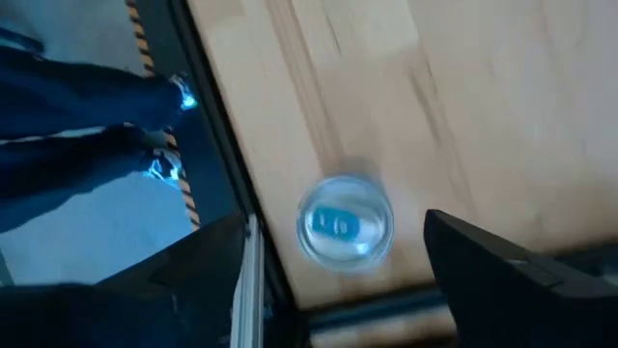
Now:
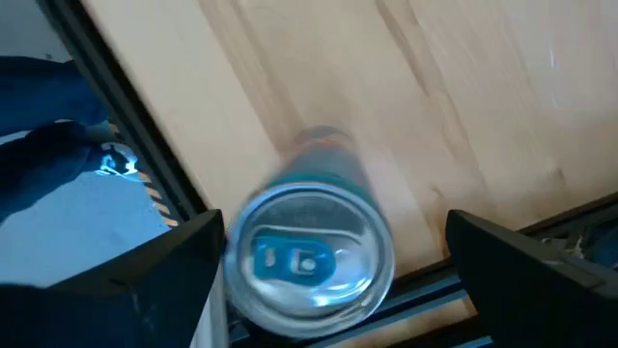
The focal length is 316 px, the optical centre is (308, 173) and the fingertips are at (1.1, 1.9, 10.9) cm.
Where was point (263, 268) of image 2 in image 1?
[317, 225]
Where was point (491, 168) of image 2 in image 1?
[485, 209]
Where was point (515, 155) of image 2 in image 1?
[505, 201]
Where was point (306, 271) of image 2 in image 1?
[341, 231]
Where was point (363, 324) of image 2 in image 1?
[368, 319]
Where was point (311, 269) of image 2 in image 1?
[344, 231]
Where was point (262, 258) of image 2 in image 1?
[317, 219]
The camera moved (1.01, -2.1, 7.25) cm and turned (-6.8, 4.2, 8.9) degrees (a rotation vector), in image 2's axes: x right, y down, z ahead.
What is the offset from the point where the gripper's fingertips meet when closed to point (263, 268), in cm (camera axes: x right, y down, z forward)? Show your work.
Match in image 1: (317, 225)
Lens distortion: small
Without the rotation = (317, 225) rotated by (6.8, -4.2, -8.9) degrees = (299, 187)
Shift in y = 187 - 268 = -81 px
Pixels from centre = 187 - 173 = 14 px
Depth = (focal length × move down - pixels from centre × move ahead) / shift = (316 × (-2.1) - 14 × 7.25) / (-81) = (-663.6 - 101.5) / (-81) = -765.1 / (-81) = 9.4 cm
Right of the camera = (x - centre x) × depth / focal length = (263 - 308) × 9.4 / 316 = -1.3 cm
Down from the camera = (y - centre y) × depth / focal length = (268 - 173) × 9.4 / 316 = 2.8 cm
Offset = (right, down, depth) - fingertips = (-1.3, 2.8, 9.4) - (1.1, 1.9, 10.9) = (-2.4, 0.9, -1.5) cm
Is that point where the fingertips would close? maybe
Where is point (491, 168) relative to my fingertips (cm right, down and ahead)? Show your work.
Match in image 1: (485, 209)
Lens distortion: small
Without the rotation = (485, 209) rotated by (6.8, -4.2, -8.9) degrees = (456, 146)
Shift in x = 456 - 491 = -35 px
Pixels from centre = 456 - 308 = 148 px
Depth = (focal length × move right - pixels from centre × move ahead) / shift = (316 × 1.01 - 148 × 7.25) / (-35) = (319.16 - 1073) / (-35) = -753.84 / (-35) = 21.5 cm
Right of the camera = (x - centre x) × depth / focal length = (491 - 308) × 21.5 / 316 = 12.5 cm
Down from the camera = (y - centre y) × depth / focal length = (168 - 173) × 21.5 / 316 = -0.3 cm
Offset = (right, down, depth) - fingertips = (12.5, -0.3, 21.5) - (1.1, 1.9, 10.9) = (11.4, -2.2, 10.6) cm
Is that point where the fingertips would close? no
